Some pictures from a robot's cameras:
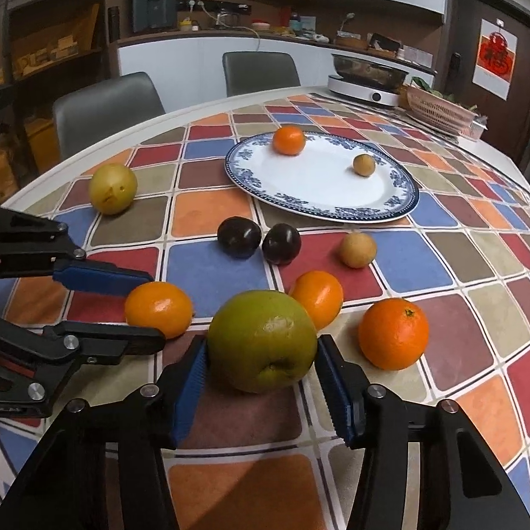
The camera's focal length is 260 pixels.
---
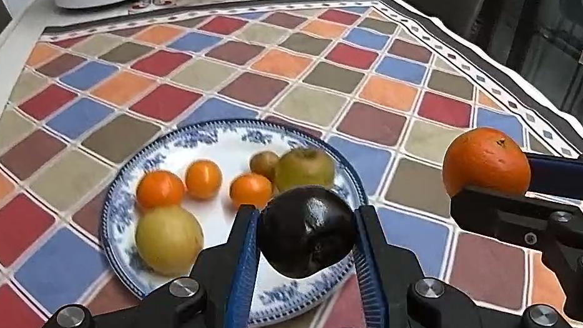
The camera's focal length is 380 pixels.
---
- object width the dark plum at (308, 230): 29mm
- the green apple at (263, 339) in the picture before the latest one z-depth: 96mm
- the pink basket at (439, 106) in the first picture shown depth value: 473mm
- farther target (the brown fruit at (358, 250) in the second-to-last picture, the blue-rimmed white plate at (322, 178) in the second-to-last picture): the blue-rimmed white plate
